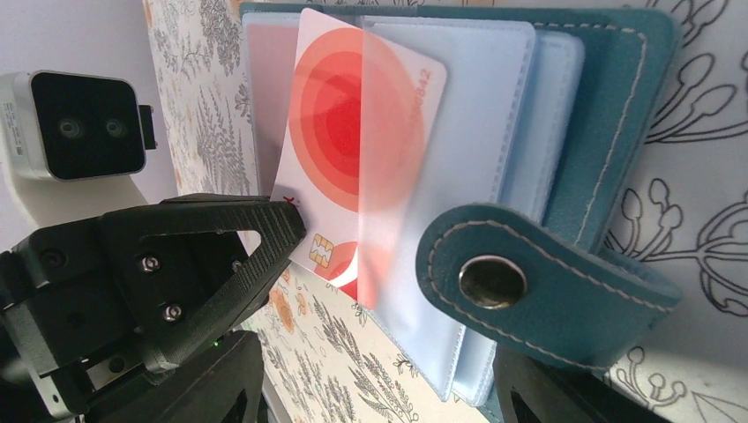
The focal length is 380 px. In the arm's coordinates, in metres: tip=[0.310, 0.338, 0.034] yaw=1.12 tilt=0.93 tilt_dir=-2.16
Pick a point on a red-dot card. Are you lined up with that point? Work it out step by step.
Red-dot card: pixel (349, 61)
Going straight down, the gripper lands at: (426, 328)
Offset right in the picture ≈ -0.030 m
Offset up in the picture ≈ 0.069 m
Picture right, in the arm's axes = (cos(yaw), sin(yaw)) = (cos(1.12), sin(1.12)) = (0.436, 0.900)
Picture up, in the arm's axes = (-sin(yaw), cos(yaw)) = (-0.900, 0.436)
Move = offset right × picture right + offset up × picture up = -0.030 × (0.436, 0.900) + 0.069 × (-0.900, 0.436) = (-0.075, 0.003) m
Goal = tip + move = (0.310, 0.338) + (-0.075, 0.003) = (0.235, 0.341) m
Distance to move = √((-0.075)² + 0.003²) = 0.075 m
Lined up (within 0.02 m)? 0.075 ≥ 0.02, so no
